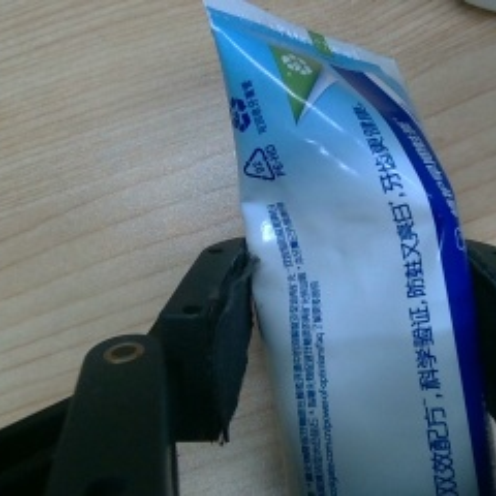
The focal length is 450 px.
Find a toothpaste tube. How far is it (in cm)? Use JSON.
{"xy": [358, 242], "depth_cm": 7.3}
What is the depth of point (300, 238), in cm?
8.1
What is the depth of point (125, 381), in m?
0.06
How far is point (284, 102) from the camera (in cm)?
8.4
